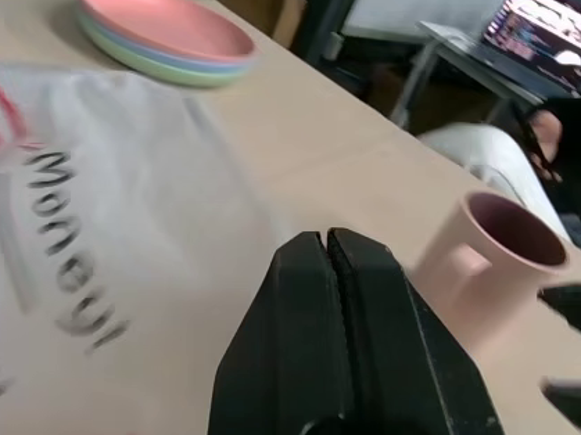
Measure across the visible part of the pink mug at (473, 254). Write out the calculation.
Actual span ≈ 6.7 cm
Edge pixels: (444, 225), (522, 304)
Span in pixels = √((522 − 444)² + (304 − 225)²) = 111 px
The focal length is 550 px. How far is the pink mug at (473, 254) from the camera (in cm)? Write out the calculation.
Depth = focal length × actual span / span in pixels = 550 × 6.7 / 111 = 33.2 cm
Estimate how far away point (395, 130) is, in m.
0.704
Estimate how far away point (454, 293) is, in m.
0.335
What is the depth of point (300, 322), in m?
0.067
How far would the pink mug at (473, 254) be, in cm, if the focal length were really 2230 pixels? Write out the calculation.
Depth = focal length × actual span / span in pixels = 2230 × 6.7 / 111 = 134.6 cm
